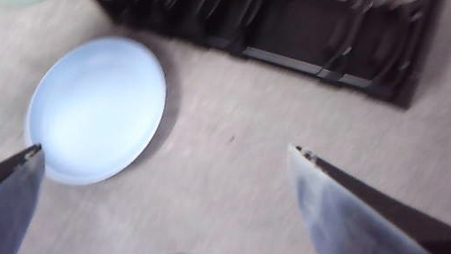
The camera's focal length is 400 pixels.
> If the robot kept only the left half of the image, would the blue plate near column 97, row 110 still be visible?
yes
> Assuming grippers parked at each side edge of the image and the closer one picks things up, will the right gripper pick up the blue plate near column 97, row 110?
no
